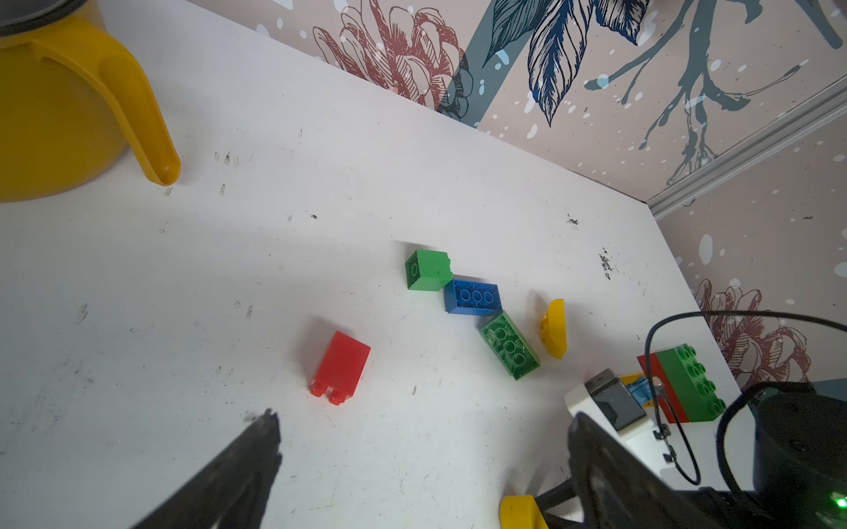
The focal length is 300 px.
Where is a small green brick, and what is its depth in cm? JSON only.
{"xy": [701, 403], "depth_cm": 28.1}
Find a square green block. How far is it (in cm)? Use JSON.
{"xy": [428, 272], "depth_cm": 30.7}
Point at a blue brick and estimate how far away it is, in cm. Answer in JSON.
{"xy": [472, 298], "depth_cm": 33.3}
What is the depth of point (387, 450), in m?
0.245
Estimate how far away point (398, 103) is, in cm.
46.9
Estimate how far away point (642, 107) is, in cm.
57.2
